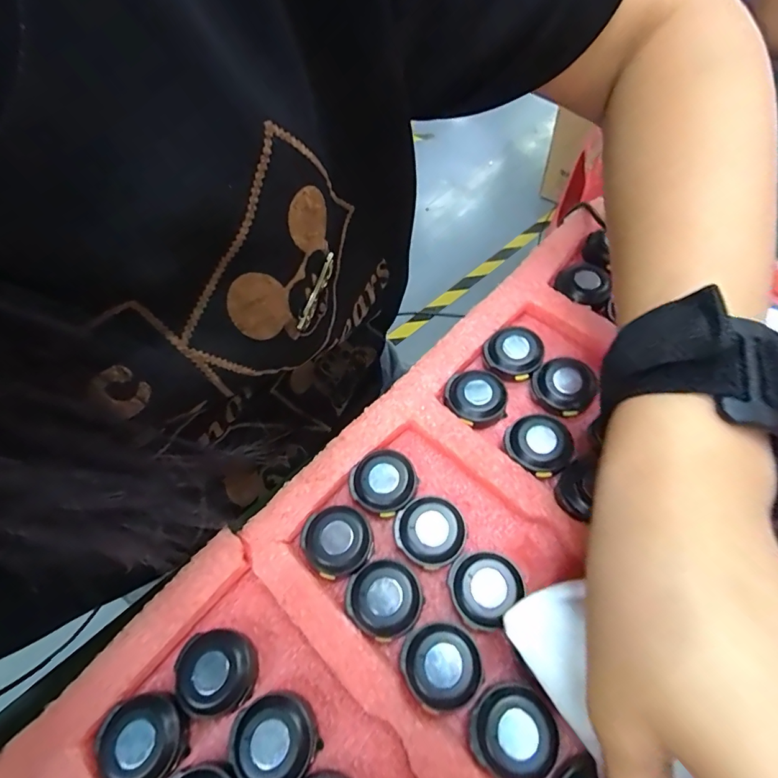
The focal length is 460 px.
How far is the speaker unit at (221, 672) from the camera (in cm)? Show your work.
Edges: (216, 629), (216, 716)
True span ≈ 3.4 cm
Span in pixels = 716 − 629 = 87 px
Depth = focal length × true span / span in pixels = 460 × 3.4 / 87 = 18.0 cm
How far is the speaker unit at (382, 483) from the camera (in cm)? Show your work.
Edges: (348, 481), (417, 481)
True span ≈ 3.2 cm
Span in pixels = 417 − 348 = 69 px
Depth = focal length × true span / span in pixels = 460 × 3.2 / 69 = 21.3 cm
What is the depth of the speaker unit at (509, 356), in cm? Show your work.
Edges: (482, 351), (544, 351)
True span ≈ 3.3 cm
Span in pixels = 544 − 482 = 62 px
Depth = focal length × true span / span in pixels = 460 × 3.3 / 62 = 24.5 cm
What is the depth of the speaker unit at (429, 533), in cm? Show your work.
Edges: (429, 496), (429, 569)
True span ≈ 3.2 cm
Span in pixels = 569 − 496 = 73 px
Depth = focal length × true span / span in pixels = 460 × 3.2 / 73 = 20.2 cm
